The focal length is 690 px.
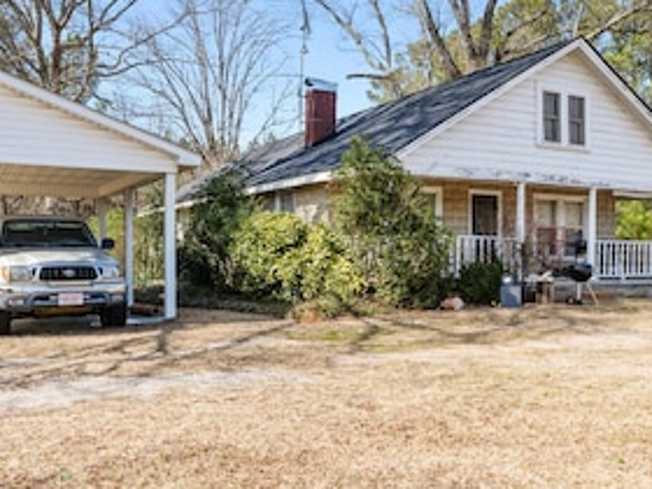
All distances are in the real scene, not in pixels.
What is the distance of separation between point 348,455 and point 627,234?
20129 mm

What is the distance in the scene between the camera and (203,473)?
3774 millimetres

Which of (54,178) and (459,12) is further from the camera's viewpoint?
(459,12)

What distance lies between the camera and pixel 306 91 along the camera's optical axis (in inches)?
820

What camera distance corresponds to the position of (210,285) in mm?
15985

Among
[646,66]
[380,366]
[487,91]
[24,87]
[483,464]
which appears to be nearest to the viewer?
[483,464]

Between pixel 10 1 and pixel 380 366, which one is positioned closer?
pixel 380 366

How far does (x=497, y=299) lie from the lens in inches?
562

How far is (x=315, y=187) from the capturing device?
17195 mm

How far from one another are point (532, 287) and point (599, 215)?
19.0 ft

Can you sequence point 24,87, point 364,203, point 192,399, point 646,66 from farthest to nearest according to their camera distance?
point 646,66 → point 364,203 → point 24,87 → point 192,399

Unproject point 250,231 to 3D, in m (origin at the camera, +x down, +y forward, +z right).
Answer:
(-0.23, 14.05, -1.57)

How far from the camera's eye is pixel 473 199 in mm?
17999

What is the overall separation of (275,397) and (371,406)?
85 centimetres

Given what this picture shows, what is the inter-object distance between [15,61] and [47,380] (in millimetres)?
16427

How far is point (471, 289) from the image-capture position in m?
14.1

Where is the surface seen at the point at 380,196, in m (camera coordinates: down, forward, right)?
(-0.84, 12.68, 0.98)

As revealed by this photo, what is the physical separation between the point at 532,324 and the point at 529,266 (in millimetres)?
4447

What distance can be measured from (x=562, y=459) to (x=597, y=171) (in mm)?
15651

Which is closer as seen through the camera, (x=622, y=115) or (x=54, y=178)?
(x=54, y=178)

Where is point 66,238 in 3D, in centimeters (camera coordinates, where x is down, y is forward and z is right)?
(-7, 1096, -419)

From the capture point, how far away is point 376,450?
423 centimetres

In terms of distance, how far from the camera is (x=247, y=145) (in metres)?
40.2
